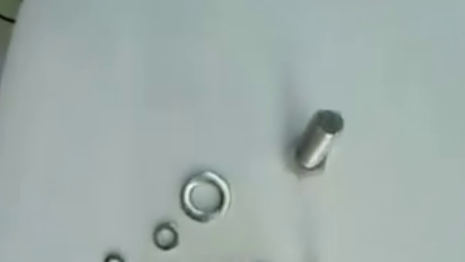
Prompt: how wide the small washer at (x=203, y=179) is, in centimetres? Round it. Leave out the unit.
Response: 4

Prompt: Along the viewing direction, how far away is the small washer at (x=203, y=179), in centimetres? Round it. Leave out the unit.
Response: 23

